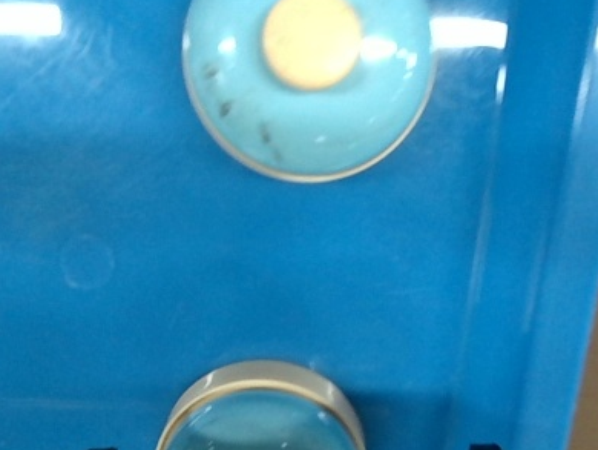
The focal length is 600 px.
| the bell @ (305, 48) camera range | 0.120 m |
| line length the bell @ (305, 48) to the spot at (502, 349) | 0.095 m |
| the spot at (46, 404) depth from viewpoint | 0.185 m |
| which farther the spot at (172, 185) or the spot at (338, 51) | the spot at (172, 185) |
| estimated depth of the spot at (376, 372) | 0.178 m |
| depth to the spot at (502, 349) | 0.157 m |
